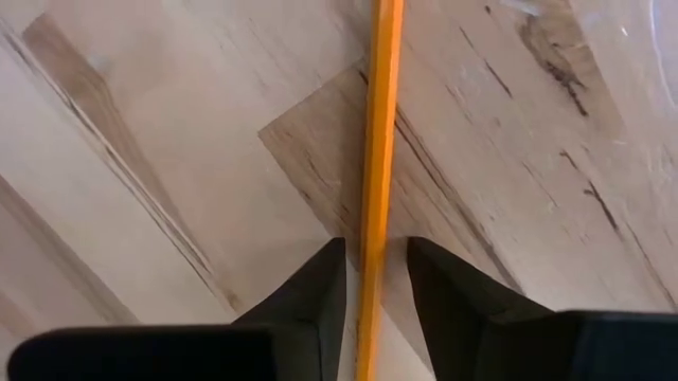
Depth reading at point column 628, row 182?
approximately 3.0 inches
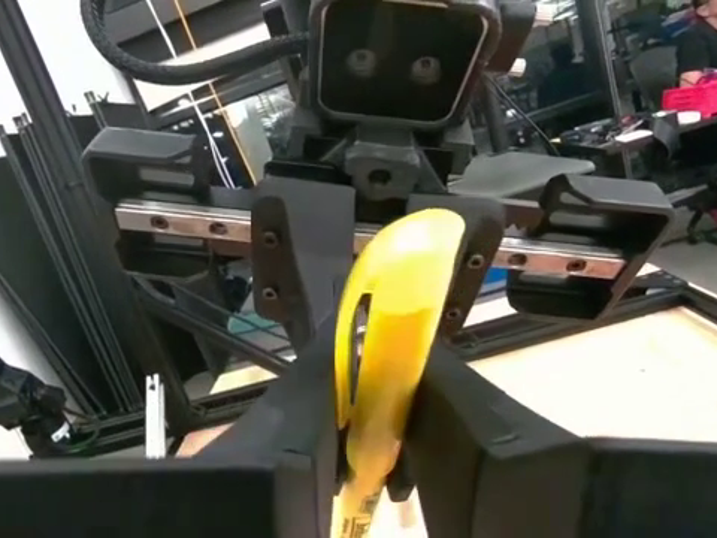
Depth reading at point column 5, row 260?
approximately 107.5 inches
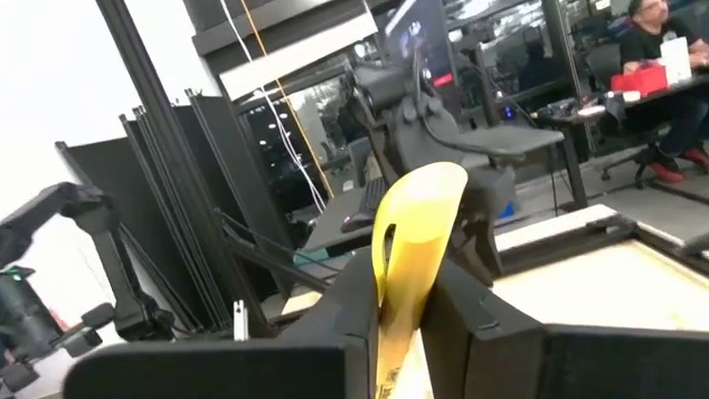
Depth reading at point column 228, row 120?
approximately 129.9 inches
